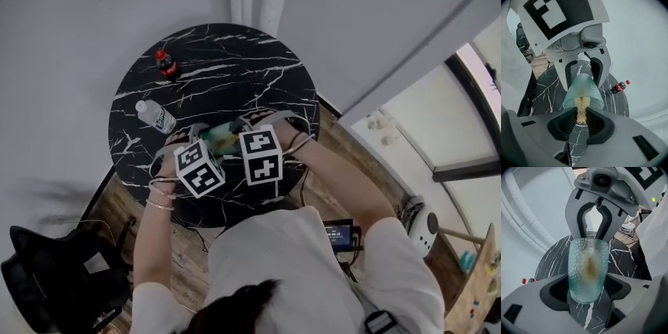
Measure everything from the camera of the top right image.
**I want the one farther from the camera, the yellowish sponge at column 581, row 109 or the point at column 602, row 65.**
The point at column 602, row 65

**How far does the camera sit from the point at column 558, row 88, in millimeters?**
247 mm

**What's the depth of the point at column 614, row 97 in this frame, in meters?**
0.378 m

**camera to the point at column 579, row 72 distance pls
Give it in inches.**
14.3 in

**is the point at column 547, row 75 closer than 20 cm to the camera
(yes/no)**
No

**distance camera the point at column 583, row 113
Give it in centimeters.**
8.1 cm

